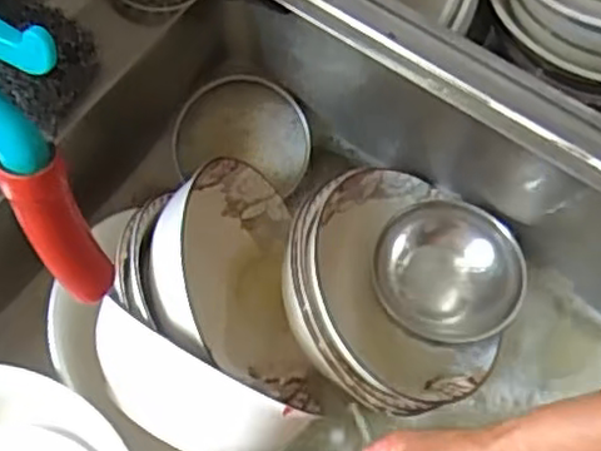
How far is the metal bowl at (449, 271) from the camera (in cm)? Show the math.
Opposite edges: (373, 274), (526, 274)
True span ~ 11.4 cm
Span in the image = 526 - 373 = 153 px
Focal length ~ 820 px
Distance from the camera = focal length * true span / span in the image = 820 * 11.4 / 153 = 61.1 cm
